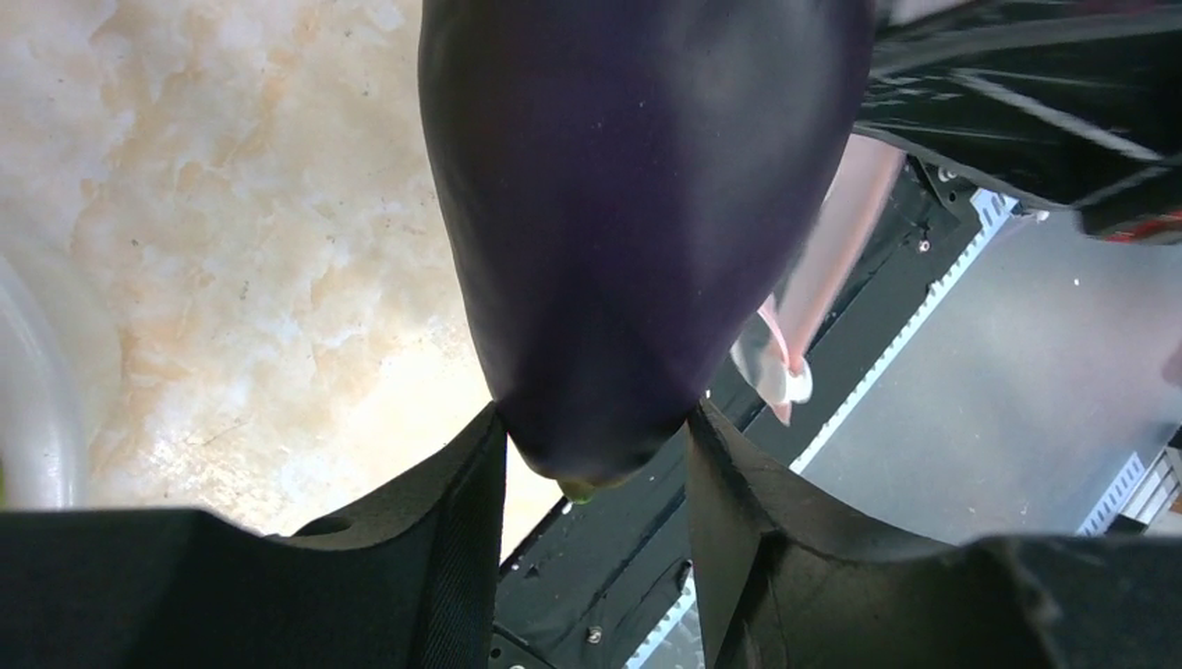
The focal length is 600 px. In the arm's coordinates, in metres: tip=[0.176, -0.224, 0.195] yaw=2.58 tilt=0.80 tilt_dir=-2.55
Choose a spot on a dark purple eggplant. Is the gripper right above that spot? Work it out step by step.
Dark purple eggplant: pixel (637, 121)
Where the gripper would land: (600, 412)
Offset right in the picture ≈ -0.017 m (measured in the arm's xy plane; from this camera angle, the point appears right of the landing spot)
Offset up in the picture ≈ 0.059 m
Picture right, in the arm's axes = (cos(yaw), sin(yaw)) = (cos(2.58), sin(2.58)) = (-0.846, 0.533)
Picture up, in the arm's axes = (-sin(yaw), cos(yaw)) = (-0.533, -0.846)
Move = offset right * picture right + offset up * picture up = -0.017 * (-0.846, 0.533) + 0.059 * (-0.533, -0.846) = (-0.017, -0.059) m
Goal = tip + move = (0.176, -0.224) + (-0.017, -0.059) = (0.159, -0.283) m
Length of the move = sqrt((-0.017)^2 + (-0.059)^2) = 0.061 m
Lined up (within 0.02 m)? 0.061 >= 0.02, so no
